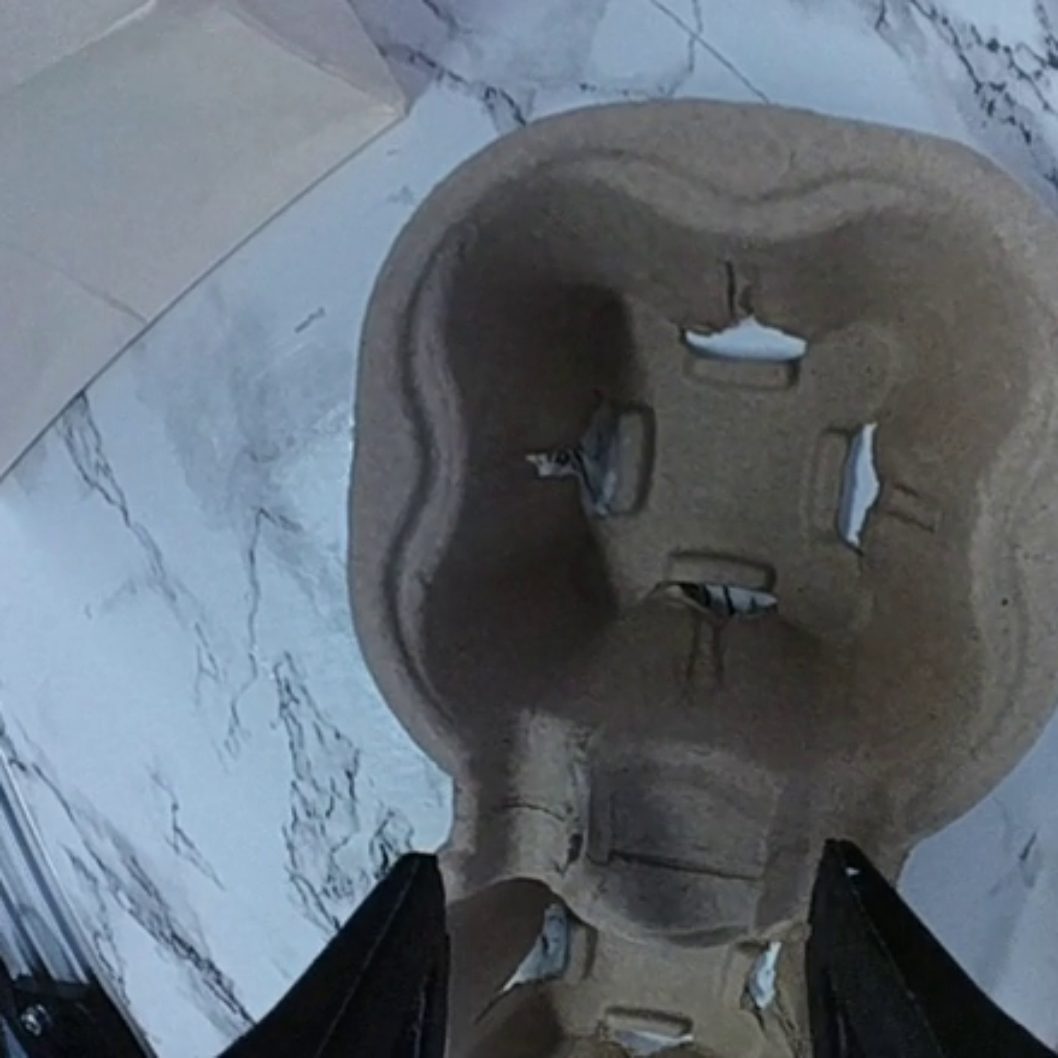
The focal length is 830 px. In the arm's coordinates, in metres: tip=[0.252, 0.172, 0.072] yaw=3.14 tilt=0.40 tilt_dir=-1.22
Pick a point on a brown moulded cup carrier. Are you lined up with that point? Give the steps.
Brown moulded cup carrier: at (656, 750)
Going straight down, the gripper lands at: (646, 824)
Gap right in the image ≈ 0.001 m
Gap up in the image ≈ 0.011 m
Image right, in the arm's axes = (cos(yaw), sin(yaw)) = (cos(3.14), sin(3.14)) = (-1.000, 0.002)
Image up, in the arm's axes = (-sin(yaw), cos(yaw)) = (-0.002, -1.000)
Move = gap right × image right + gap up × image up = 0.001 × (-1.000, 0.002) + 0.011 × (-0.002, -1.000) = (-0.001, -0.011) m
Goal = tip + move = (0.252, 0.172) + (-0.001, -0.011) = (0.251, 0.161) m
Distance to move = √((-0.001)² + (-0.011)²) = 0.011 m
Lined up (within 0.02 m)? 0.011 < 0.02, so yes
